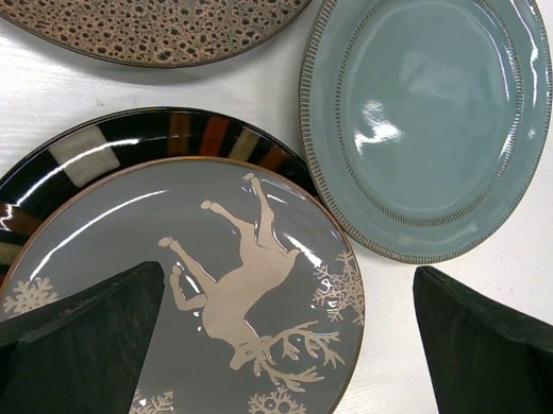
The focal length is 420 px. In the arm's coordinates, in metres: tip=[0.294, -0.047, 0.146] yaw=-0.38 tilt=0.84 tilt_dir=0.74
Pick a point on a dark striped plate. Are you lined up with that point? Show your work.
Dark striped plate: pixel (117, 141)
Spot straight below the gripper: (210, 229)
Error right in the image ≈ -0.049 m
Error up in the image ≈ 0.049 m
Image right, in the arm's axes = (cos(yaw), sin(yaw)) = (cos(-0.38), sin(-0.38)) = (0.929, -0.371)
Image up, in the arm's axes = (-sin(yaw), cos(yaw)) = (0.371, 0.929)
Move = error right × image right + error up × image up = -0.049 × (0.929, -0.371) + 0.049 × (0.371, 0.929) = (-0.027, 0.064) m
Target = tip + move = (0.294, -0.047) + (-0.027, 0.064) = (0.267, 0.017) m
Distance to move = √((-0.027)² + 0.064²) = 0.069 m
Lined up (within 0.02 m)? 0.069 ≥ 0.02, so no
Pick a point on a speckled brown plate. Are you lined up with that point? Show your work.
Speckled brown plate: pixel (131, 14)
Spot straight below the gripper: (210, 229)
Error right in the image ≈ -0.038 m
Error up in the image ≈ 0.117 m
Image right, in the arm's axes = (cos(yaw), sin(yaw)) = (cos(-0.38), sin(-0.38)) = (0.929, -0.371)
Image up, in the arm's axes = (-sin(yaw), cos(yaw)) = (0.371, 0.929)
Move = error right × image right + error up × image up = -0.038 × (0.929, -0.371) + 0.117 × (0.371, 0.929) = (0.008, 0.123) m
Target = tip + move = (0.294, -0.047) + (0.008, 0.123) = (0.302, 0.076) m
Distance to move = √(0.008² + 0.123²) = 0.123 m
Lined up (within 0.02 m)? 0.123 ≥ 0.02, so no
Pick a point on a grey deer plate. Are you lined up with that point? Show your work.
Grey deer plate: pixel (252, 356)
Spot straight below the gripper: (210, 229)
Error right in the image ≈ 0.025 m
Error up in the image ≈ -0.086 m
Image right, in the arm's axes = (cos(yaw), sin(yaw)) = (cos(-0.38), sin(-0.38)) = (0.929, -0.371)
Image up, in the arm's axes = (-sin(yaw), cos(yaw)) = (0.371, 0.929)
Move = error right × image right + error up × image up = 0.025 × (0.929, -0.371) + (-0.086) × (0.371, 0.929) = (-0.009, -0.089) m
Target = tip + move = (0.294, -0.047) + (-0.009, -0.089) = (0.285, -0.136) m
Distance to move = √((-0.009)² + (-0.089)²) = 0.089 m
Lined up (within 0.02 m)? 0.089 ≥ 0.02, so no
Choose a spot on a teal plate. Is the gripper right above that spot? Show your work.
Teal plate: pixel (426, 86)
Spot straight below the gripper: (210, 229)
Error right in the image ≈ 0.155 m
Error up in the image ≈ 0.093 m
Image right, in the arm's axes = (cos(yaw), sin(yaw)) = (cos(-0.38), sin(-0.38)) = (0.929, -0.371)
Image up, in the arm's axes = (-sin(yaw), cos(yaw)) = (0.371, 0.929)
Move = error right × image right + error up × image up = 0.155 × (0.929, -0.371) + 0.093 × (0.371, 0.929) = (0.178, 0.029) m
Target = tip + move = (0.294, -0.047) + (0.178, 0.029) = (0.472, -0.018) m
Distance to move = √(0.178² + 0.029²) = 0.180 m
Lined up (within 0.02 m)? 0.180 ≥ 0.02, so no
